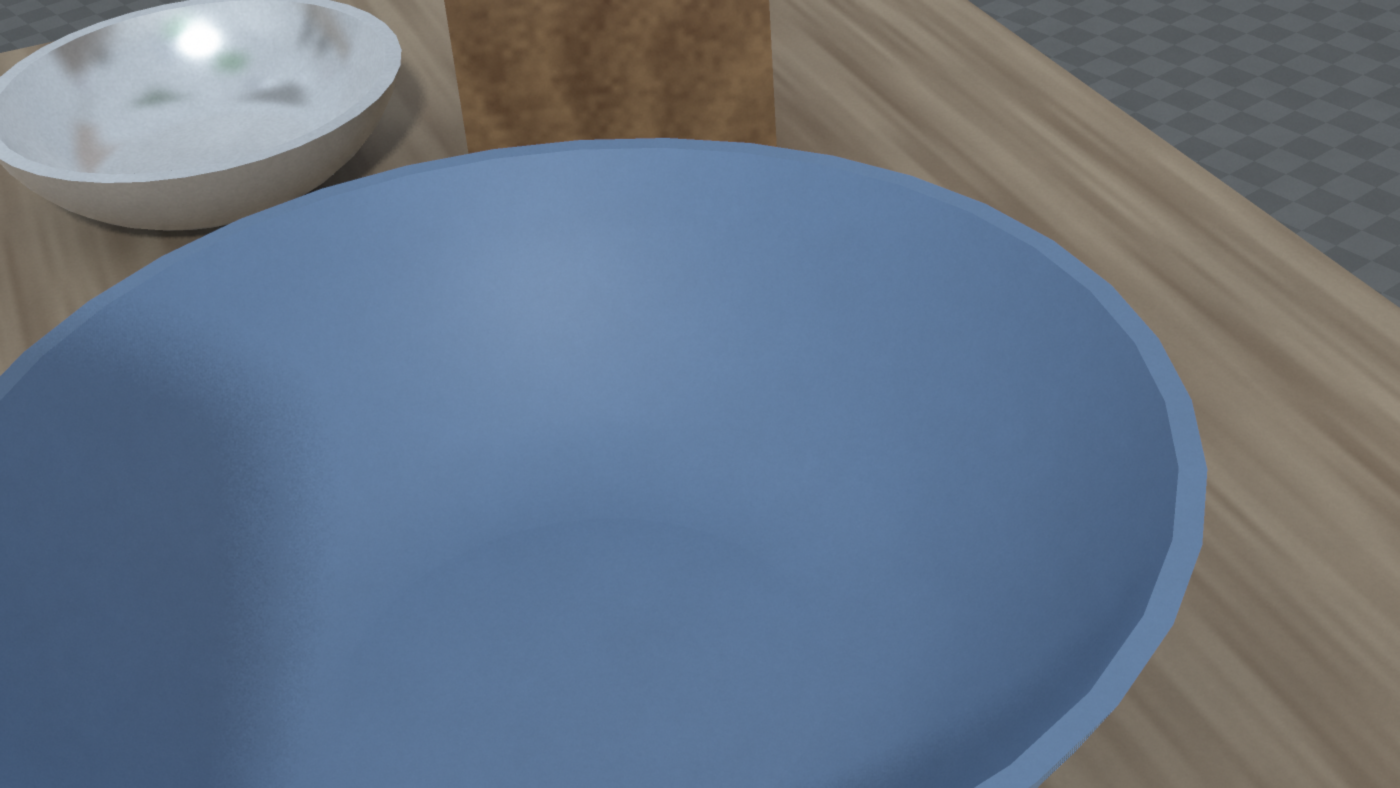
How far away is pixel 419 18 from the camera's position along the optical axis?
1.365 ft

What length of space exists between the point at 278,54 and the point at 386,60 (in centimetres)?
3.9

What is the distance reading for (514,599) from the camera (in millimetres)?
248

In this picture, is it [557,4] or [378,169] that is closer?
[557,4]

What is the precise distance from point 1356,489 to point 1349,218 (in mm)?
1346

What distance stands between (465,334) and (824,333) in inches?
2.06

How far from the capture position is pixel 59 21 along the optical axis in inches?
80.57

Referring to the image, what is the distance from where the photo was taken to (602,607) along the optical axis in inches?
9.66

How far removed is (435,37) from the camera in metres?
0.41

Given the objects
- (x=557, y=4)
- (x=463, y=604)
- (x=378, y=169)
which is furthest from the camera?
(x=378, y=169)

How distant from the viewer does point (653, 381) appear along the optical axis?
0.27 metres

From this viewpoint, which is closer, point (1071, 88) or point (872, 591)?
point (872, 591)

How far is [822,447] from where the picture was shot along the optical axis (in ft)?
0.85

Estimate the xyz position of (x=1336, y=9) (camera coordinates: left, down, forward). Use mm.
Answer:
(-630, -381, 1845)

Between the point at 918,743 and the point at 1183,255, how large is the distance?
0.13m

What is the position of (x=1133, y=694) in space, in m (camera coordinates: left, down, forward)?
(-0.054, 0.037, 0.231)

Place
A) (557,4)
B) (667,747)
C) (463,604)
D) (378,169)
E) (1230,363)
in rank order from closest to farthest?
(667,747) → (463,604) → (1230,363) → (557,4) → (378,169)

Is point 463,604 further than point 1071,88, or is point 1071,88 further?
point 1071,88

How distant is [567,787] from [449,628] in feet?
0.11

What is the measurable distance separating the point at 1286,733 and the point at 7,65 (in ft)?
1.02

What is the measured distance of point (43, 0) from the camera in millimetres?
2099

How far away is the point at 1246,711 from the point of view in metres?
0.23

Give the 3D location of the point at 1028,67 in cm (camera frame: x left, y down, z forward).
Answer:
(-6.6, -6.6, 37.5)
